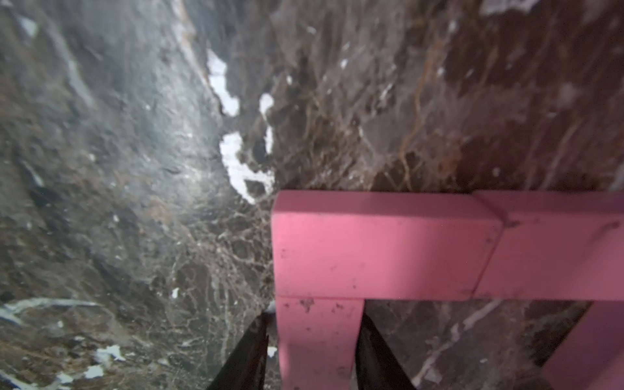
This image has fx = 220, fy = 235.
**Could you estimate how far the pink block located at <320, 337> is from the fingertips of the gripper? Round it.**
~2 centimetres.

